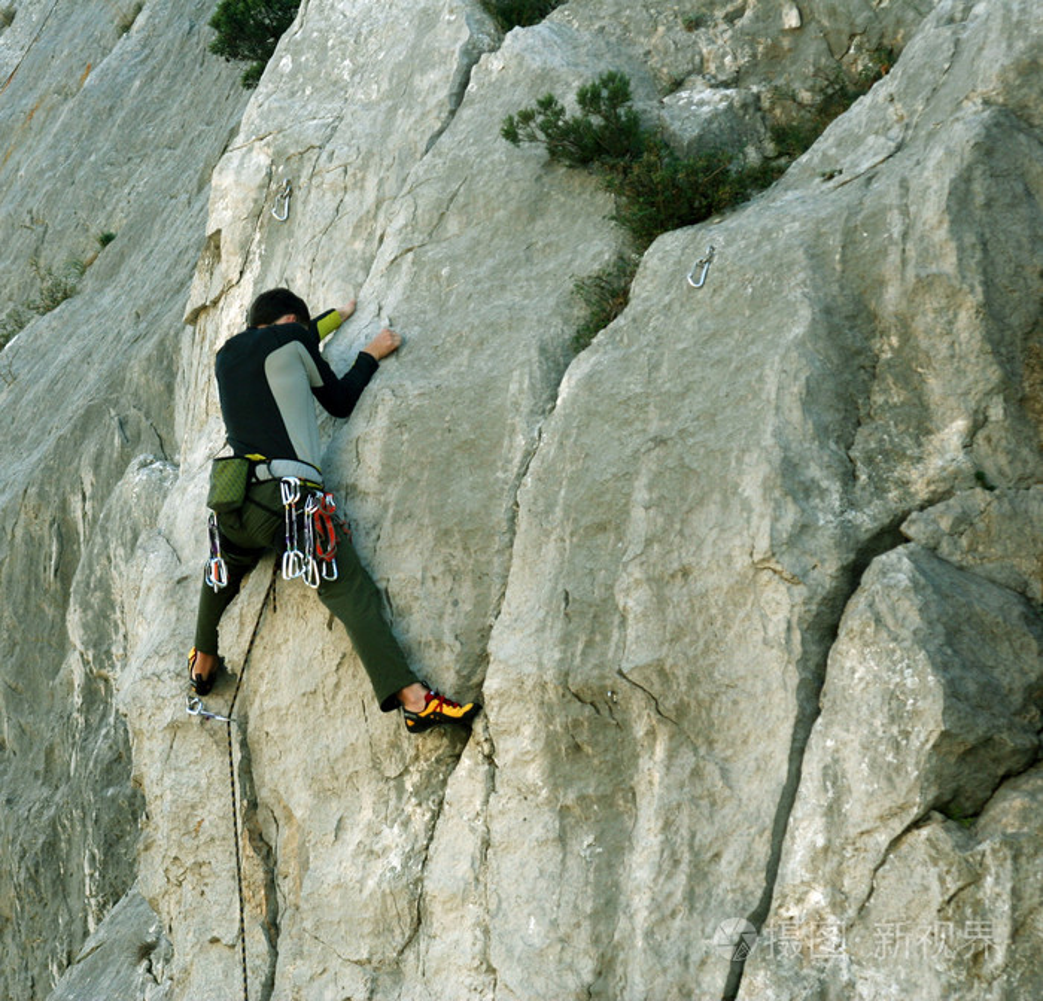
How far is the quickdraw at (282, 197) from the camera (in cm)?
1070.3
